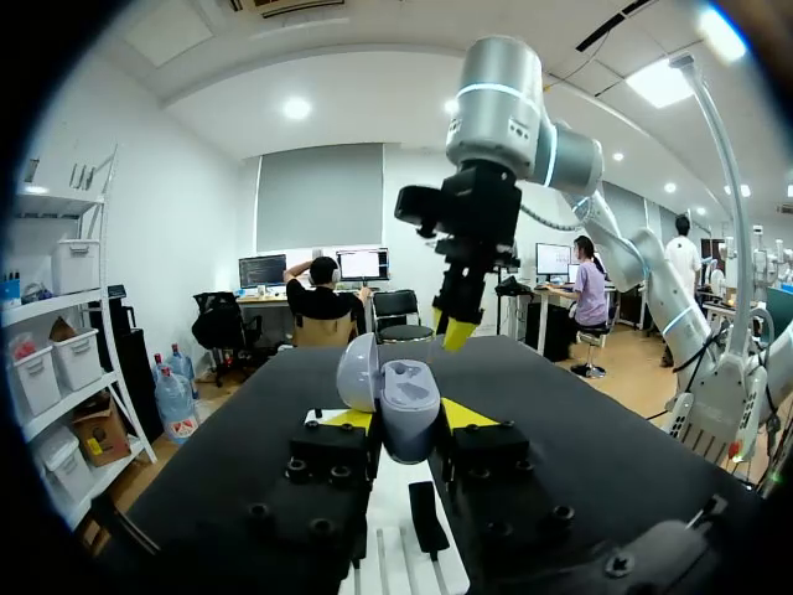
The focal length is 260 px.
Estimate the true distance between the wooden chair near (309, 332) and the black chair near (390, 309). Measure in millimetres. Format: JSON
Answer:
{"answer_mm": 566}
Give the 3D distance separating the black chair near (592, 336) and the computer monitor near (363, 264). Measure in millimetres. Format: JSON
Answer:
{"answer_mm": 2379}
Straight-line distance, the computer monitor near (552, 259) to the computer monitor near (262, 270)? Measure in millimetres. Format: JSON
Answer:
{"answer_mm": 3151}
